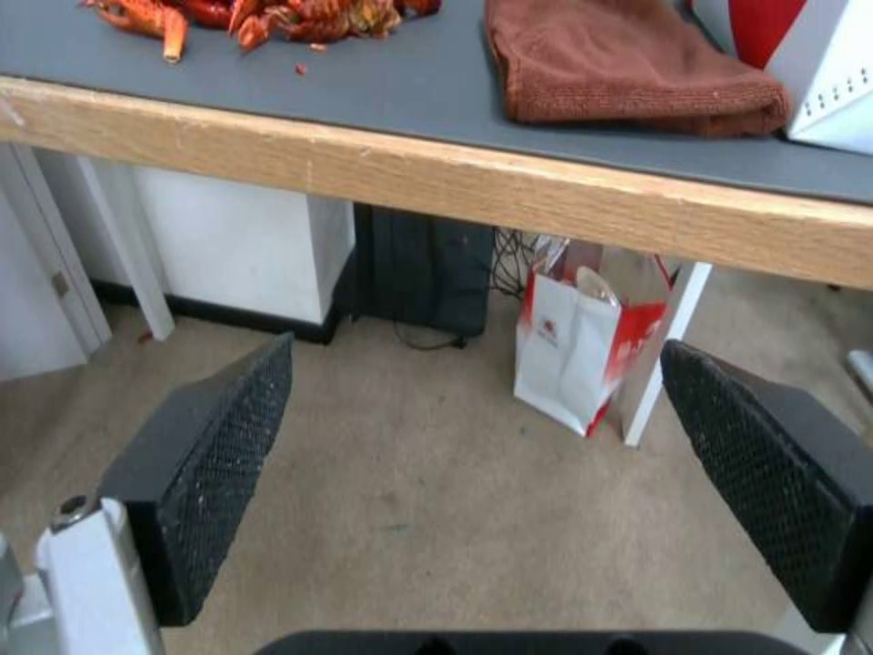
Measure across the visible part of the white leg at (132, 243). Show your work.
Physical size ≈ 9.0 cm
Edges: (117, 249), (150, 236)
Apparent size = √((150 - 117)² + (249 - 236)²) = 35 px
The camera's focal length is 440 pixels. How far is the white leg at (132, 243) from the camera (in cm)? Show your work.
Depth = focal length · physical size / apparent size = 440 · 9.0 / 35 = 113.1 cm
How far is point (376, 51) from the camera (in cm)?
28.8
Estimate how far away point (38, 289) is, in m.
1.03
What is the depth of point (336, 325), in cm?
127.8
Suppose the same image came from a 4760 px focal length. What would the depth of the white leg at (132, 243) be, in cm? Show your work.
Depth = focal length · physical size / apparent size = 4760 · 9.0 / 35 = 1224.0 cm
